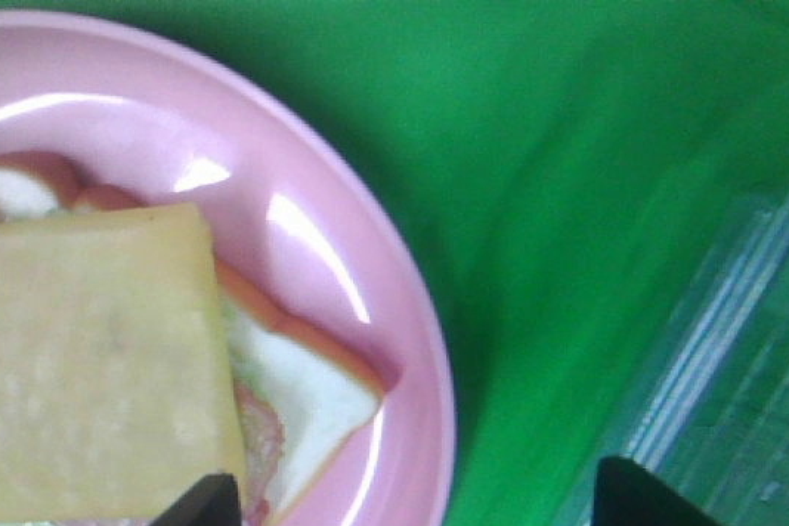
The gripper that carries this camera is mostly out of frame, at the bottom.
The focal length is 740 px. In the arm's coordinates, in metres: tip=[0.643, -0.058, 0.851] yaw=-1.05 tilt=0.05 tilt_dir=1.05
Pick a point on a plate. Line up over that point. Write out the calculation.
Plate: at (158, 121)
Where the gripper would land: (408, 345)
Error right in the image ~ -0.068 m
Error up in the image ~ 0.056 m
Image right, in the arm's axes = (cos(yaw), sin(yaw)) = (cos(-1.05), sin(-1.05)) = (0.498, -0.867)
Image up, in the arm's axes = (-sin(yaw), cos(yaw)) = (0.867, 0.498)
Move = error right * image right + error up * image up = -0.068 * (0.498, -0.867) + 0.056 * (0.867, 0.498) = (0.015, 0.087) m
Goal = tip + move = (0.643, -0.058) + (0.015, 0.087) = (0.658, 0.029) m
Length of the move = sqrt(0.015**2 + 0.087**2) = 0.088 m
Lined up already (within 0.02 m)? 0.088 >= 0.02, so no
